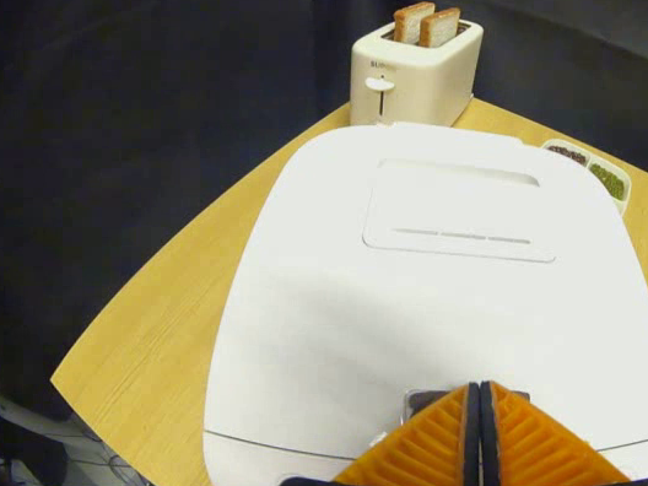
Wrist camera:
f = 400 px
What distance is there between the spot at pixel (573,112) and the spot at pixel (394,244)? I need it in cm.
56.2 cm.
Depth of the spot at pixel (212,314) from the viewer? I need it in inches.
14.5 in.
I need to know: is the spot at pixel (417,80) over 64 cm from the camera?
No.
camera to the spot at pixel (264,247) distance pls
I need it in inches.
8.0 in.
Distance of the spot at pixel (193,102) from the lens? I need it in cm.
65.7 cm.
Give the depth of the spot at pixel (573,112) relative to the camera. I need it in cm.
52.8 cm.
